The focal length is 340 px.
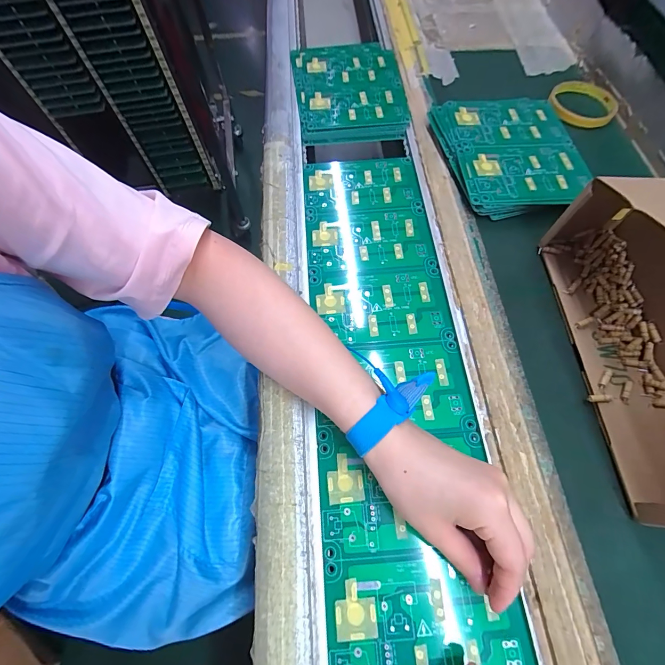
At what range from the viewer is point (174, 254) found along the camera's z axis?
25.5 centimetres

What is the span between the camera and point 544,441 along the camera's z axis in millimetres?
274

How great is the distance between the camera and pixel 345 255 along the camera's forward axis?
37.4 centimetres

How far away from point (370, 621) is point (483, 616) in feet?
0.26

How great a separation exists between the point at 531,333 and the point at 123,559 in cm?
49.3

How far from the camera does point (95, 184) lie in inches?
8.98

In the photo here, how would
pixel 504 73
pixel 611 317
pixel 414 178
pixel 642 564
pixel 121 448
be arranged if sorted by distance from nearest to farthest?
pixel 642 564 < pixel 611 317 < pixel 121 448 < pixel 414 178 < pixel 504 73

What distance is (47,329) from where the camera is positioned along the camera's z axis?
0.23 meters

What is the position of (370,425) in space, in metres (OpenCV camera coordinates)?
(0.027, 0.065, 0.240)

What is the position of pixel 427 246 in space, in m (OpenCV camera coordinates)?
(0.102, -0.093, 0.370)

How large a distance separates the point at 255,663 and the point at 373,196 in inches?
17.14

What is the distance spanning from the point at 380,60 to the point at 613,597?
2.165ft

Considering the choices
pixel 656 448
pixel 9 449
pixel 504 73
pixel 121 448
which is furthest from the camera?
pixel 504 73

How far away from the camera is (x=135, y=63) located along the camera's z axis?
0.78m

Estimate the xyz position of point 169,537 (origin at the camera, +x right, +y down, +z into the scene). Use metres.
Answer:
(-0.184, 0.232, 0.386)

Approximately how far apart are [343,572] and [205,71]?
1690 millimetres

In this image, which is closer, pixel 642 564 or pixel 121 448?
pixel 642 564

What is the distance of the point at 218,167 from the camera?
1.06 meters

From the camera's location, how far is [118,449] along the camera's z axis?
0.36 m

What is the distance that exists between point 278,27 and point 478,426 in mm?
672

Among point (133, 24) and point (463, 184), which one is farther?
point (133, 24)

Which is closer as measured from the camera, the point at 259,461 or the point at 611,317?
the point at 259,461

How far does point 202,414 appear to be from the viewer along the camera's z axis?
1.449ft
